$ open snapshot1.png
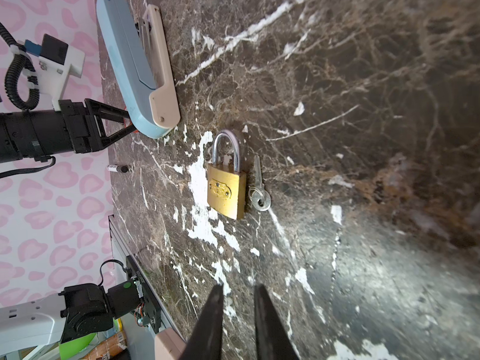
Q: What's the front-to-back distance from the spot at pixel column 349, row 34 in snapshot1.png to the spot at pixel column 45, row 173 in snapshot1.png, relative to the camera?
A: 43.7 cm
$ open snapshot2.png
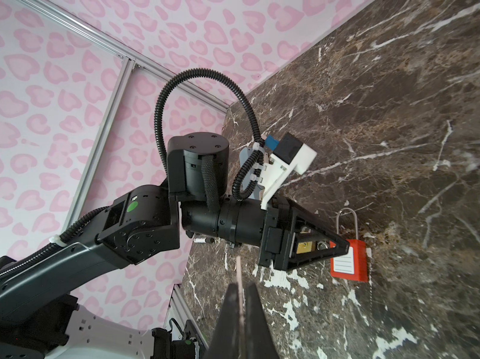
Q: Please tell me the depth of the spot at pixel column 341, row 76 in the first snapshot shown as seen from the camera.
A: 11.6 cm
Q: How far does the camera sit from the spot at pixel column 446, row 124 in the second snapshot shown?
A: 22.5 cm
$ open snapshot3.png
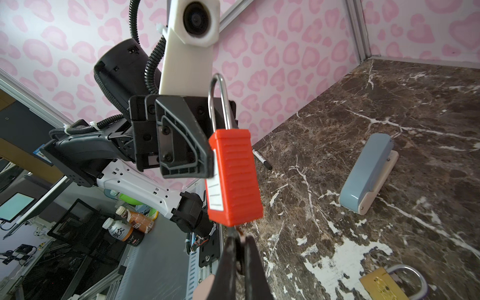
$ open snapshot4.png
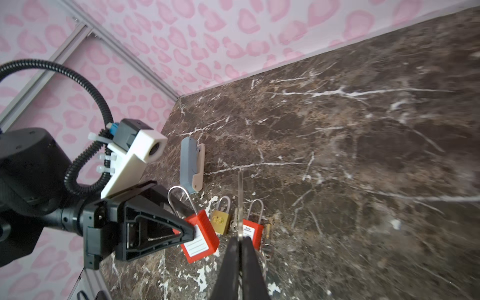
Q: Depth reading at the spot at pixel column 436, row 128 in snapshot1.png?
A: 9.1 cm
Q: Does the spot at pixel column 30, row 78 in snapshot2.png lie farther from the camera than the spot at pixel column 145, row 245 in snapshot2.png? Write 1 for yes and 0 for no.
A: 1
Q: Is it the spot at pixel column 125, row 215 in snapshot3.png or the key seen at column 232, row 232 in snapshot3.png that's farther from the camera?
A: the spot at pixel column 125, row 215 in snapshot3.png
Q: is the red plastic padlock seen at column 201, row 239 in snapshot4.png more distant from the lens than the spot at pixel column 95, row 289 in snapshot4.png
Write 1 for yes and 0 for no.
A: 0
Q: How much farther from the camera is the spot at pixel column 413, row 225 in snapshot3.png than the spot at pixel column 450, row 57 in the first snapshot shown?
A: 18.4 cm
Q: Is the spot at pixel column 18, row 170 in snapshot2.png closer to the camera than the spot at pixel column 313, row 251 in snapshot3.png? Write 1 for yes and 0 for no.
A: 0
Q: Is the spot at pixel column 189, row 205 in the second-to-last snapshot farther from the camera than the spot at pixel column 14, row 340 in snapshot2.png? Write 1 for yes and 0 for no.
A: 1
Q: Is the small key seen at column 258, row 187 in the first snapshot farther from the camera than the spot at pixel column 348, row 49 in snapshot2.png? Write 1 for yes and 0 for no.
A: 0
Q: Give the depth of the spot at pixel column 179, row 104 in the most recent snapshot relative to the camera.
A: 81.1 cm
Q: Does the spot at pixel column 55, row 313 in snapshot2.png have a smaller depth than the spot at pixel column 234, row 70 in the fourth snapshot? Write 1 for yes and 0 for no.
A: 1
